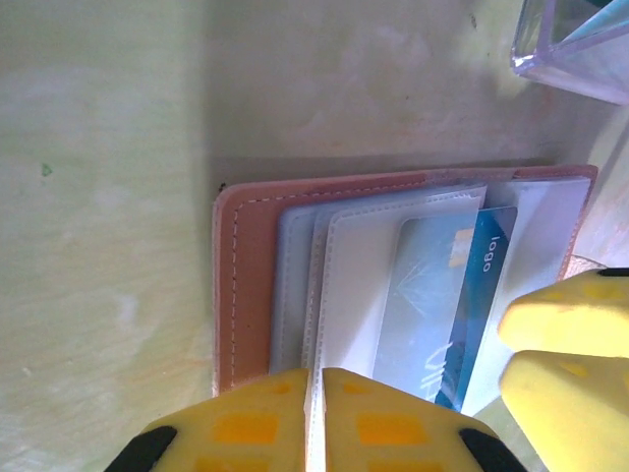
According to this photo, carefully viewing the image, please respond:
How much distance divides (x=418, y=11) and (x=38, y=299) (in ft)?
0.315

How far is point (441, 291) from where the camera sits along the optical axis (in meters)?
0.114

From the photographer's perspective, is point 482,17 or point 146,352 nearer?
point 146,352

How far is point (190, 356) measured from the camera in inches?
3.34

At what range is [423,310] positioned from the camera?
112 mm

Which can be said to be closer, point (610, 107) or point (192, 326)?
point (192, 326)

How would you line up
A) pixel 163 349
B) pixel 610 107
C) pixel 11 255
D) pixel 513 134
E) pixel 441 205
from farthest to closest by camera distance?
pixel 610 107 > pixel 513 134 > pixel 441 205 > pixel 163 349 > pixel 11 255

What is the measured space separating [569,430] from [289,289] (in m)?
0.073

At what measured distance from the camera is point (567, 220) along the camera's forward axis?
15.1 centimetres

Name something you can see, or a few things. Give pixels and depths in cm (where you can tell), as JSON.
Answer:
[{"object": "blue credit card", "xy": [448, 298], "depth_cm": 11.8}, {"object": "clear tray", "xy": [582, 45]}]

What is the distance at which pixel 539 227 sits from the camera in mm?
139

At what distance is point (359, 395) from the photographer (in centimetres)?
7.6

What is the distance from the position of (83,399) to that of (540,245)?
5.74 inches

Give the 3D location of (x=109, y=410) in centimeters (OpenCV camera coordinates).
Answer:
(-4.0, 3.4, 7.8)

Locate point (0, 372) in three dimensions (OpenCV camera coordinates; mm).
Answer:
(-51, 22, 64)

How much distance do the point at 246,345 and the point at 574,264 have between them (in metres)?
0.191

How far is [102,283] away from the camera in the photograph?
6.9 centimetres

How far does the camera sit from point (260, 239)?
7.9cm
